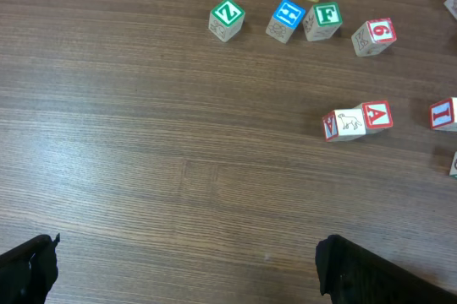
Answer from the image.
Q: The red-faced cube @ [446, 111], left or right of the fingertips, and how much, in cm? Round it.
A: right by 28
Q: What's the horizontal offset of the pale wooden cube @ [344, 127] from the tool tip in this view, in cm? Round it.
A: right by 16
Q: how much further does the gripper need to advance to be level with the pale wooden cube @ [344, 127]
(in cm) Round it. Digits only.
A: 20
